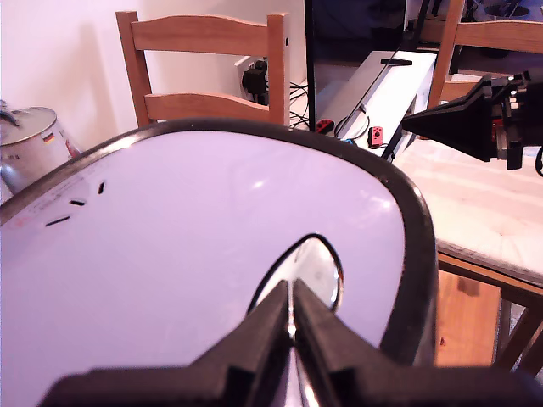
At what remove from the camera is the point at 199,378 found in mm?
56

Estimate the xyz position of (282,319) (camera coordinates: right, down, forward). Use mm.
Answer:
(2, 32, 104)

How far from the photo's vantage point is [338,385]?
6.7 centimetres

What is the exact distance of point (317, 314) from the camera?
0.102 meters

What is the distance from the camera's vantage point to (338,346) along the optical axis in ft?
0.281

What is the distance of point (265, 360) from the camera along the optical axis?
0.271 ft

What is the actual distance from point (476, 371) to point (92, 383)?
5.5cm

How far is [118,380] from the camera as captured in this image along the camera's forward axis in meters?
0.056

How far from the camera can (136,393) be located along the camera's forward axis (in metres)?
0.054

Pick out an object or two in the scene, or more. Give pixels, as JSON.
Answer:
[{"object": "wooden chair", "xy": [204, 71]}, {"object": "oval metal button", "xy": [318, 271]}]

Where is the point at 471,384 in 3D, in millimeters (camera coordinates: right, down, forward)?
(27, 25, 53)

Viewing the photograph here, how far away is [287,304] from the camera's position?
113 mm

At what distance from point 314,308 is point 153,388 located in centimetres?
5.9
